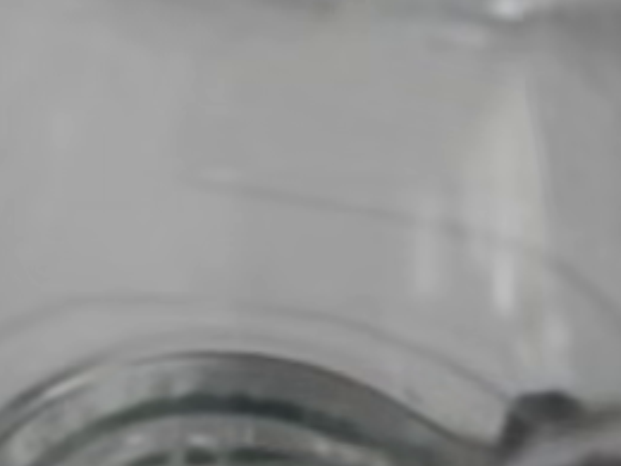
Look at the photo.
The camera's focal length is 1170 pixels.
the spot at column 199, row 283/the spot at column 438, row 173 closer to camera ... the spot at column 199, row 283
farther from camera (the spot at column 144, row 311 vs the spot at column 529, row 41) ... the spot at column 529, row 41
the spot at column 447, row 132 z distance from camera ... 28.4 centimeters
